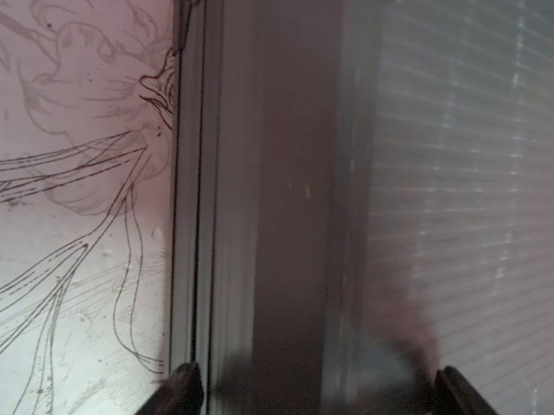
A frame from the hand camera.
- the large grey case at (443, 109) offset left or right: right 3 cm
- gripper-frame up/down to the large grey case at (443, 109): up 7 cm
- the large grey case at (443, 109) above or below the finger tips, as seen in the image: above
